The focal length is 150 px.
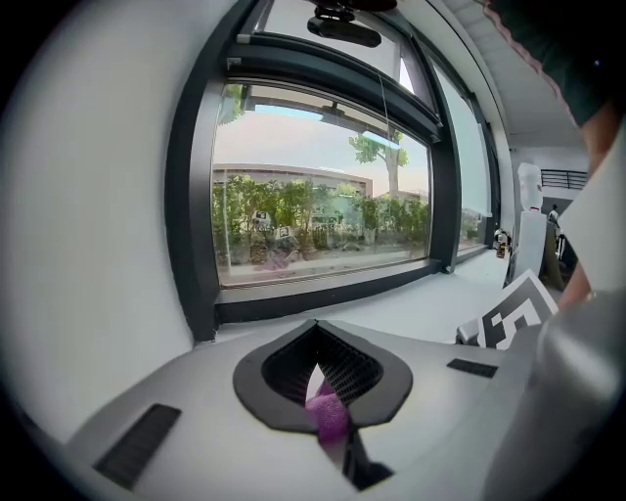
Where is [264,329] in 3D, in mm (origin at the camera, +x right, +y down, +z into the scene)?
(-103, 165, 277)

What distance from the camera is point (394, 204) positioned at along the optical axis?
52.0 cm

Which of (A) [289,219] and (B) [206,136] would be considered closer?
(B) [206,136]

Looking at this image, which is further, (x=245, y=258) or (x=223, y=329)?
(x=245, y=258)

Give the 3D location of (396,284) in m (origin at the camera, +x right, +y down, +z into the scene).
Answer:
(0.273, 0.115, 0.449)

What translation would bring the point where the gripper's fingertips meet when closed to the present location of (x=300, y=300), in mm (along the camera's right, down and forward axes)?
(-39, 65, 221)

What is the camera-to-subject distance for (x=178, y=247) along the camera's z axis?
0.18 metres

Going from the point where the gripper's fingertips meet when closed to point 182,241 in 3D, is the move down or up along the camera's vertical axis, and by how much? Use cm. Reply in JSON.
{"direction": "up", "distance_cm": 6.6}

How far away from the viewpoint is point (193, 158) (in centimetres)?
17.0

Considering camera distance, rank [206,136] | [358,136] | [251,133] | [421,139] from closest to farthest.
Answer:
[206,136] < [251,133] < [358,136] < [421,139]

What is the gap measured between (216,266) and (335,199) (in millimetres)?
367

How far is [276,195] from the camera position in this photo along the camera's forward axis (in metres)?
0.36

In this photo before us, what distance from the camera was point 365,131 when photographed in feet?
1.36

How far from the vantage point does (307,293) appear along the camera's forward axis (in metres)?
0.33

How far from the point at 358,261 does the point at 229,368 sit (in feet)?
1.48

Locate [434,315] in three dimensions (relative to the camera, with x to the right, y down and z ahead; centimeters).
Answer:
(31.3, 17.2, 30.4)

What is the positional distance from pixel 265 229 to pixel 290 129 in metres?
0.28

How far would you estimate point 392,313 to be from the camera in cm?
33.0

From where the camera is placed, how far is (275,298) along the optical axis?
1.012ft

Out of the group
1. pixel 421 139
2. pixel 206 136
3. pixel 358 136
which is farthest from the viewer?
pixel 421 139

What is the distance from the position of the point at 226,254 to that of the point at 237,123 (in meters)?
0.34

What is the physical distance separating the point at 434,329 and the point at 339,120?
2.065 ft

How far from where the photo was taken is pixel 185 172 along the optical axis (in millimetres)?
164

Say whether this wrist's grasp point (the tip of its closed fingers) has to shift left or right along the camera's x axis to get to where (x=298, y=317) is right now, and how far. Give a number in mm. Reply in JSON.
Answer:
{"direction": "left", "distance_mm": 43}

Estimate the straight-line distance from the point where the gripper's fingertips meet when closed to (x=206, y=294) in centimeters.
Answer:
23.9

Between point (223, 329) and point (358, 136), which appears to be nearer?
point (223, 329)

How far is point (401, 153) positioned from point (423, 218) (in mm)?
315
